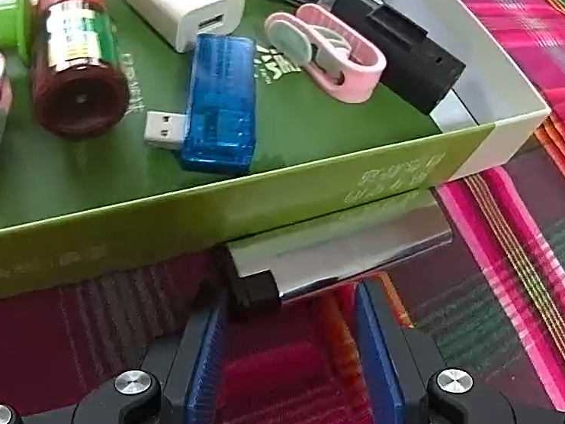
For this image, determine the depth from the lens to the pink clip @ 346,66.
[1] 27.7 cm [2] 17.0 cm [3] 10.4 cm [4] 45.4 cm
2
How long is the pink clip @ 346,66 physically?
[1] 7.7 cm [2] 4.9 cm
2
